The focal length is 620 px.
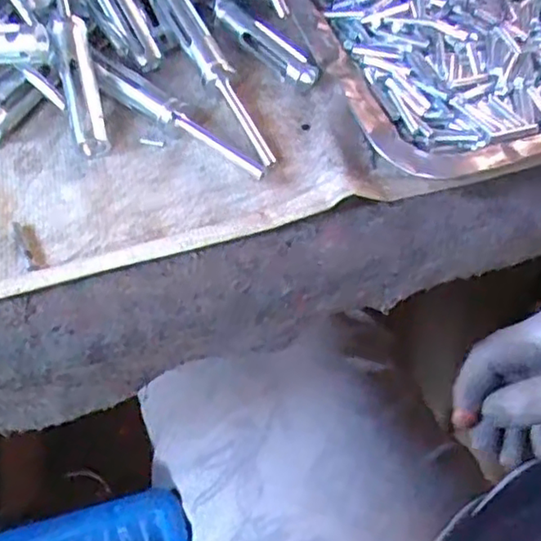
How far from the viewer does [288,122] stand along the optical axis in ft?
1.092

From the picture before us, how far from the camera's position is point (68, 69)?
1.035ft

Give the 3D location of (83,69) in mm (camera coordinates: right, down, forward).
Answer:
(-97, -104, 321)

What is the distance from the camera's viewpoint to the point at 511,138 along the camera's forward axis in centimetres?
30.2

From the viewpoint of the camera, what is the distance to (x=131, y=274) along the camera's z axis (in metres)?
0.277

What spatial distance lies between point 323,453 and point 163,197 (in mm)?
176

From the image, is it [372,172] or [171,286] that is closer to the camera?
[171,286]

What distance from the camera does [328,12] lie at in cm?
35.2

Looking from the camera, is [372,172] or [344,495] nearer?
[372,172]

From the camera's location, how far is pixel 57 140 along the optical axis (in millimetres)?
320

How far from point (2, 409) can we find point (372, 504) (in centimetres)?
20.2

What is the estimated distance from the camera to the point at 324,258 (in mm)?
287

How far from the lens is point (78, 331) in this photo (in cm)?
26.1

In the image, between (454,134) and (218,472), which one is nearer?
(454,134)

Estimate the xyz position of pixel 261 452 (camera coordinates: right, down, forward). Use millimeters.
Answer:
(-5, 105, 366)

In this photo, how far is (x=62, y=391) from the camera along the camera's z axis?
27.7cm

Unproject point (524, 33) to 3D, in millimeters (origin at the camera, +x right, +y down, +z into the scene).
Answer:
(146, -136, 354)

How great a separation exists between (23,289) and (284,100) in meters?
0.169

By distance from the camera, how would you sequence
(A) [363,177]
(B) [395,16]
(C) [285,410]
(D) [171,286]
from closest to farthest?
(D) [171,286], (A) [363,177], (B) [395,16], (C) [285,410]

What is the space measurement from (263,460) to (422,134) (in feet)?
0.663

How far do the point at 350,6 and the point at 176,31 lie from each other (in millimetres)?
99

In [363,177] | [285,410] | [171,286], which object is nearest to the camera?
[171,286]

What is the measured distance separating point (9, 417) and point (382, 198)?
7.95 inches
